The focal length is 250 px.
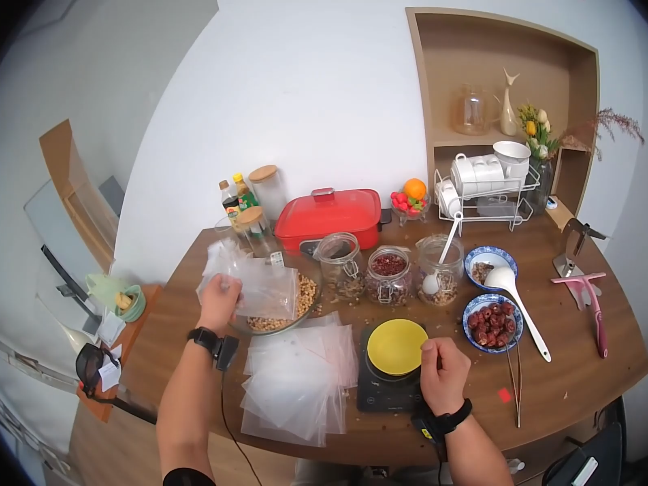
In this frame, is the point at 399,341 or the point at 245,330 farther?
the point at 245,330

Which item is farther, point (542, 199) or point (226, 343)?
point (542, 199)

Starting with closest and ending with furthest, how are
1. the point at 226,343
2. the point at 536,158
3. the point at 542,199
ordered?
the point at 226,343
the point at 536,158
the point at 542,199

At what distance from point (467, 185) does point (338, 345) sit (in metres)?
0.520

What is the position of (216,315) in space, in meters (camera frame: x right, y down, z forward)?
(-0.203, 0.134, 0.423)

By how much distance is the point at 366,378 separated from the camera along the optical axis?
0.430 m

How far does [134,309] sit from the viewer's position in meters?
1.149

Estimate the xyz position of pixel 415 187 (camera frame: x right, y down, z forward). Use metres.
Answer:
(0.280, -0.174, 0.722)

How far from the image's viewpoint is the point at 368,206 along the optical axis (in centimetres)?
71.9

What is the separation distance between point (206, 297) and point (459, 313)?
550mm

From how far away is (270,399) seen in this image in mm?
446

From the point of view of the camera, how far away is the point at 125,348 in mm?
951

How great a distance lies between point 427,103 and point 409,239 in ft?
1.433

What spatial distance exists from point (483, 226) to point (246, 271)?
734 millimetres

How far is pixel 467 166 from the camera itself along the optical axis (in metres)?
0.573

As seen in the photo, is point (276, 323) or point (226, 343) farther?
point (276, 323)

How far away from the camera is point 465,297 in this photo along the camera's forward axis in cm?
51.2

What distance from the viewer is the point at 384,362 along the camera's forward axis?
1.355 ft

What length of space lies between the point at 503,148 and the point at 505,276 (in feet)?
1.170

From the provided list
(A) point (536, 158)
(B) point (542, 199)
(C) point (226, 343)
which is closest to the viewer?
(C) point (226, 343)

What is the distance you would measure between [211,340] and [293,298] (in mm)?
229

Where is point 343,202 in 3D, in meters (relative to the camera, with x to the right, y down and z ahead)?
(0.057, -0.119, 0.734)

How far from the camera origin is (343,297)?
0.614m
